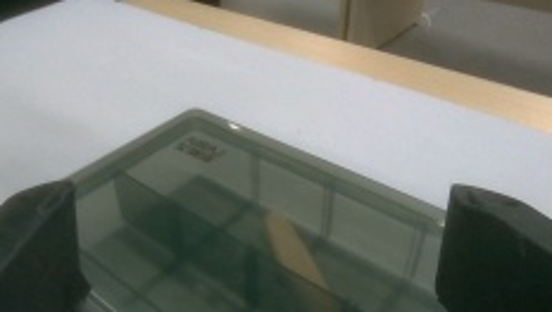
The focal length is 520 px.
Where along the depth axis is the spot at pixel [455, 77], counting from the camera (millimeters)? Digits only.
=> 499
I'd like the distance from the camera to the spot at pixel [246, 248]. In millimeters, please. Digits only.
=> 225
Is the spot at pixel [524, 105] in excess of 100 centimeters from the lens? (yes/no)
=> No
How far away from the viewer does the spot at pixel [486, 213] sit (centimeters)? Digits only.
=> 9.3
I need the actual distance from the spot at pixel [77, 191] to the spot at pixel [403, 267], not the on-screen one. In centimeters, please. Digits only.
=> 16.8
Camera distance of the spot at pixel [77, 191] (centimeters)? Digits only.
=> 25.5
